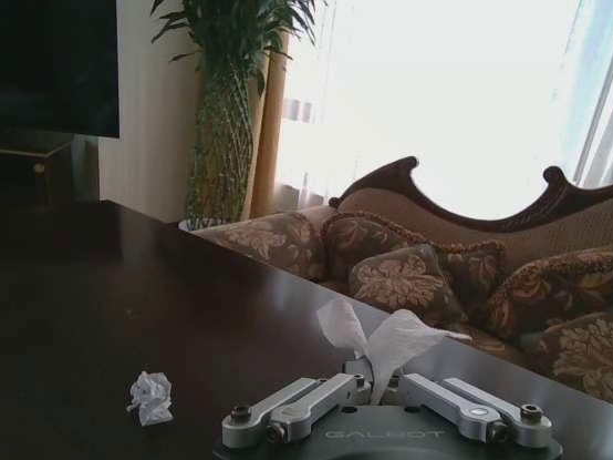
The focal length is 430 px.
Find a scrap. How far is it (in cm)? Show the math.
Pixel: (151, 397)
Edges: (130, 399), (170, 398)
Apparent size = √((170 − 130)² + (399 − 398)²) = 40 px
Physical size ≈ 3.1 cm
Depth = focal length × physical size / apparent size = 430 × 3.1 / 40 = 33.3 cm
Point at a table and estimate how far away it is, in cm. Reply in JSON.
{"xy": [89, 300], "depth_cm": 49.2}
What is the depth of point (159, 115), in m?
2.570
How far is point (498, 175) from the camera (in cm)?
215.5
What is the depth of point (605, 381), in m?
1.090
